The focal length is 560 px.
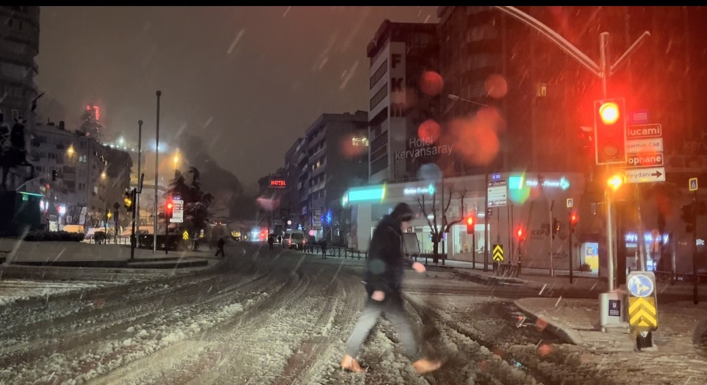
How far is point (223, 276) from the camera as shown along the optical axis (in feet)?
75.2

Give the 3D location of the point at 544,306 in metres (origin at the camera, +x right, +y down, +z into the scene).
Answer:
(4.56, 2.73, 13.32)

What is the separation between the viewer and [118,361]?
7.04 meters

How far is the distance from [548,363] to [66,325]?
804 cm

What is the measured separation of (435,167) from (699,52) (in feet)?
74.9

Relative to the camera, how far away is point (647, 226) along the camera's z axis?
3425 cm

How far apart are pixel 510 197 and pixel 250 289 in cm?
2692

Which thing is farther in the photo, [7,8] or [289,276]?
[7,8]

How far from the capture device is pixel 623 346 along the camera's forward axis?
27.7 feet

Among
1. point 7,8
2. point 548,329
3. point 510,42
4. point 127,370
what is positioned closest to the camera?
point 127,370

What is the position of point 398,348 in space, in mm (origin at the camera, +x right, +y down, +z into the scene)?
(668, 2298, 8227)

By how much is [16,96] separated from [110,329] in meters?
72.2

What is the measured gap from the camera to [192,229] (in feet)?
234

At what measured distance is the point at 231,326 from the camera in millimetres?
10070

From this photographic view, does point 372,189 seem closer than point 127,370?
No

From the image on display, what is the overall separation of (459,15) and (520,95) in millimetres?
12492

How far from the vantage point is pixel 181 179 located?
7256 cm

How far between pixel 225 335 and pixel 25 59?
7565cm

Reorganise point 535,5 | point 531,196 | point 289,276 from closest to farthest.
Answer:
1. point 535,5
2. point 289,276
3. point 531,196

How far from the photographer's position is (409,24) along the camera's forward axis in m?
66.0

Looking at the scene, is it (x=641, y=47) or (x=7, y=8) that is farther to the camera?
(x=7, y=8)

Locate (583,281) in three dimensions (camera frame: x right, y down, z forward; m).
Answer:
(10.31, 3.99, 25.06)

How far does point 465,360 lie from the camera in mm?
7465
